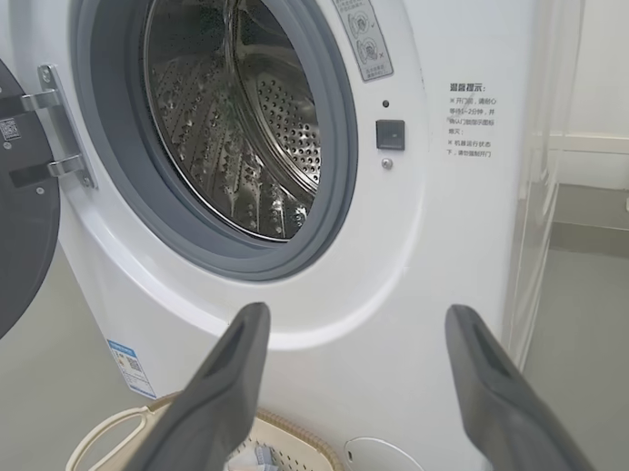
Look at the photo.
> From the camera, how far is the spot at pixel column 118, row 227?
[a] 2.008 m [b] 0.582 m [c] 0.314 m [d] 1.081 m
b
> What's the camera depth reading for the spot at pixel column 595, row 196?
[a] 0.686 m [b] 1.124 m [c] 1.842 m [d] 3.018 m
b
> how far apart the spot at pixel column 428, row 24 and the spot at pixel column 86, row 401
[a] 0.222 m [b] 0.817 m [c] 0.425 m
b
